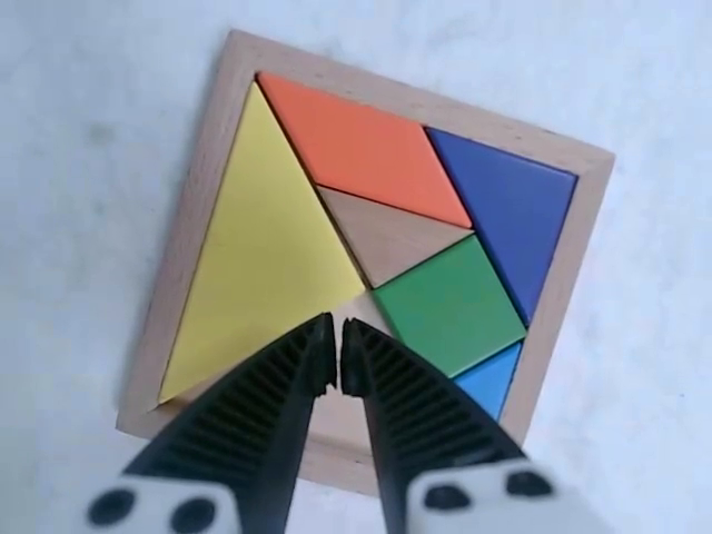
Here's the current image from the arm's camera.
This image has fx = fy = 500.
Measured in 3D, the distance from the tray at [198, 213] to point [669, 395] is 16 cm.
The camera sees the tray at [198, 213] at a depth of 15 cm.
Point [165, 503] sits 7 cm from the camera.
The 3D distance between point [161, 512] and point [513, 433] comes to 12 cm.
